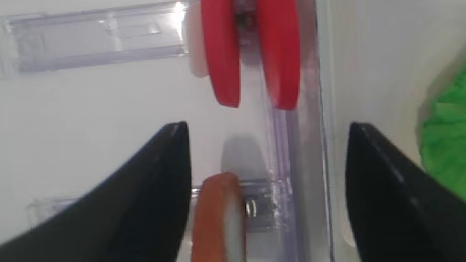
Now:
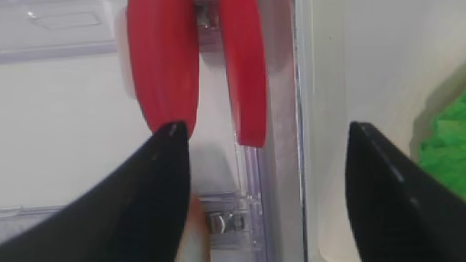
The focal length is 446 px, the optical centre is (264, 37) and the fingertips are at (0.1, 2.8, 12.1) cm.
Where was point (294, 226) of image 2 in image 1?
[318, 209]
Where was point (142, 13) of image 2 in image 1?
[212, 10]
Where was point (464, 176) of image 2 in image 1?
[462, 153]
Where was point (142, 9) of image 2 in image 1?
[212, 7]
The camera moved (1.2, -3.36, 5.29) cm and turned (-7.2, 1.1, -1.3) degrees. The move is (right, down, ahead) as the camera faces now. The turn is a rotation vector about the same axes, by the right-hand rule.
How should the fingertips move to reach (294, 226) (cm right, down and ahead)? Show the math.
Match in image 1: (318, 209)
Lens distortion: small
Without the rotation = (318, 209) rotated by (7.2, -1.1, 1.3) degrees = (304, 148)
Shift in y = 148 - 226 = -78 px
Pixels from centre = 148 - 37 = 111 px
Depth = (focal length × move down - pixels from centre × move ahead) / shift = (446 × (-3.36) - 111 × 5.29) / (-78) = (-1498.56 - 587.19) / (-78) = -2085.75 / (-78) = 26.7 cm
Right of the camera = (x - centre x) × depth / focal length = (294 - 264) × 26.7 / 446 = 1.8 cm
Down from the camera = (y - centre y) × depth / focal length = (226 - 37) × 26.7 / 446 = 11.3 cm
From the fingertips = (right, down, depth) - fingertips = (1.8, 11.3, 26.7) - (0.1, 2.8, 12.1) = (1.7, 8.5, 14.6) cm
Is that point where the fingertips would close? no
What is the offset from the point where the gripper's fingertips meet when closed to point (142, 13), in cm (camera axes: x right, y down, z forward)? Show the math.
Match in image 1: (212, 10)
Lens distortion: small
Without the rotation = (212, 10) rotated by (7.2, -1.1, 1.3) degrees = (204, -48)
Shift in x = 204 - 142 = 62 px
Pixels from centre = 204 - 264 = -60 px
Depth = (focal length × move right - pixels from centre × move ahead) / shift = (446 × 1.2 - (-60) × 5.29) / 62 = (535.2 - (-317.4)) / 62 = 852.6 / 62 = 13.8 cm
Right of the camera = (x - centre x) × depth / focal length = (142 - 264) × 13.8 / 446 = -3.8 cm
Down from the camera = (y - centre y) × depth / focal length = (13 - 37) × 13.8 / 446 = -0.7 cm
From the fingertips = (right, down, depth) - fingertips = (-3.8, -0.7, 13.8) - (0.1, 2.8, 12.1) = (-3.9, -3.5, 1.7) cm
Is that point where the fingertips would close? no
